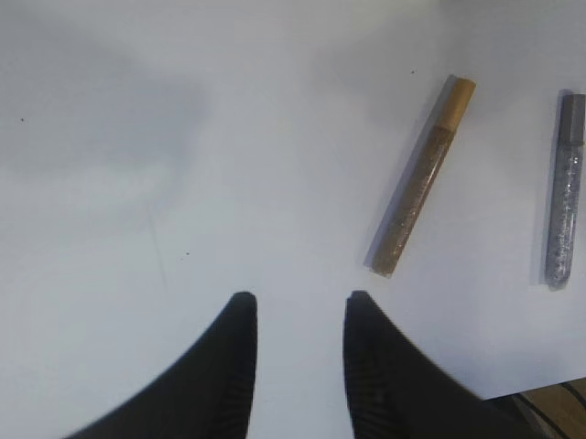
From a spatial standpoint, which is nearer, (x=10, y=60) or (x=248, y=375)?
(x=248, y=375)

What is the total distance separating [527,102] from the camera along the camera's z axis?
0.956ft

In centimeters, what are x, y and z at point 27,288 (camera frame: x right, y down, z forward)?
(-14.8, 4.7, 25.4)

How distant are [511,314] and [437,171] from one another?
0.119 meters

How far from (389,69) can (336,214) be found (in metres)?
0.093

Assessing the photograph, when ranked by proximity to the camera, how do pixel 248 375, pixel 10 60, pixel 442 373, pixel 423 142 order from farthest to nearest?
1. pixel 423 142
2. pixel 10 60
3. pixel 248 375
4. pixel 442 373

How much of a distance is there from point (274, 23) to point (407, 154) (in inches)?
4.42

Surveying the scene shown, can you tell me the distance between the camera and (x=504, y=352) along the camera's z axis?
0.316m

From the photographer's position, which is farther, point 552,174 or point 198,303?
point 552,174

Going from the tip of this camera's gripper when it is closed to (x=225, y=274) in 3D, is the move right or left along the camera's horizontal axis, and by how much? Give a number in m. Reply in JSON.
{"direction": "left", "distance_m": 0.043}

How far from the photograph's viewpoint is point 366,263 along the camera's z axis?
28.8 cm

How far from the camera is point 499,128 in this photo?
0.291 meters

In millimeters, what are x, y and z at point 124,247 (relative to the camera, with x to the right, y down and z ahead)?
(-97, 25, 261)

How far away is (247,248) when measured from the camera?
273 mm

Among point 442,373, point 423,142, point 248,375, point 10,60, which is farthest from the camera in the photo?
point 423,142

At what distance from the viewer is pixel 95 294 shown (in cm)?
26.1

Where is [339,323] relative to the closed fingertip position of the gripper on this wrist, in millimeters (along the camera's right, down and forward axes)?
(28, 45, 170)

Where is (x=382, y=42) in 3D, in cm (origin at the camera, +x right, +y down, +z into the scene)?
(5.3, -9.7, 27.0)

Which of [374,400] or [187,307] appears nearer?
[374,400]

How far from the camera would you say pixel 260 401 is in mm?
288

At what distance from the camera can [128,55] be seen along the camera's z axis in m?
0.247

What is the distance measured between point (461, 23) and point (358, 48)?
0.067 metres

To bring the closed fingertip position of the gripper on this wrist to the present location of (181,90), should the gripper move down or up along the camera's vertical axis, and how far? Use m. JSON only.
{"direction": "up", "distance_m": 0.096}

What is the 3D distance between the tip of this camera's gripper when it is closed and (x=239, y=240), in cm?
15.5

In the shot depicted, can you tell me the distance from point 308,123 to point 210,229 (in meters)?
0.086

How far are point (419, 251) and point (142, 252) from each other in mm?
173

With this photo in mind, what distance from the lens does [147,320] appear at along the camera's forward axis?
269mm
